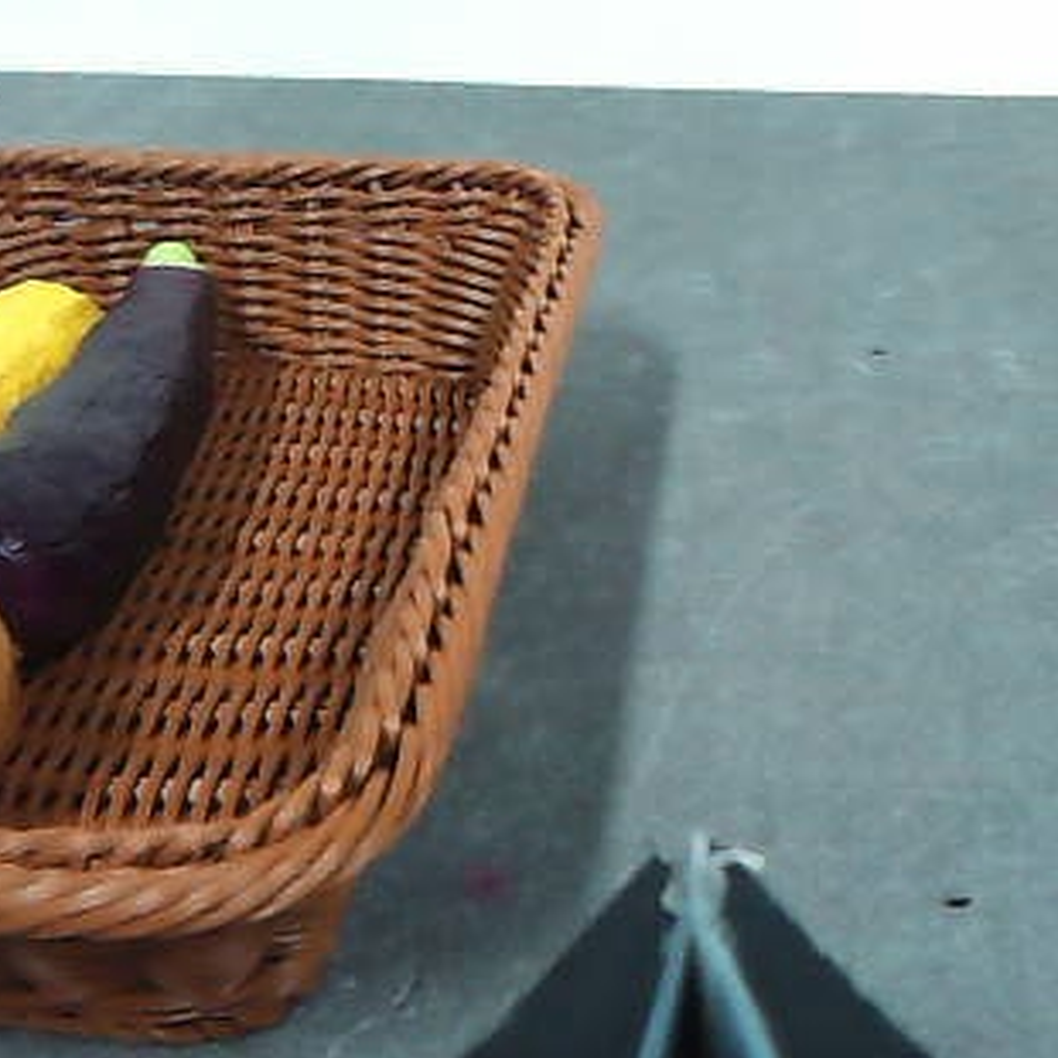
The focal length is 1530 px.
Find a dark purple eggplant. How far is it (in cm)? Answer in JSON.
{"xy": [56, 510], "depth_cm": 30.9}
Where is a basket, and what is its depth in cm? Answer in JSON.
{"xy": [223, 752], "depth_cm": 30.6}
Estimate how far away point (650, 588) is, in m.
0.380
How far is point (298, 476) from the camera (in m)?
0.395
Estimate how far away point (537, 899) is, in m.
0.293
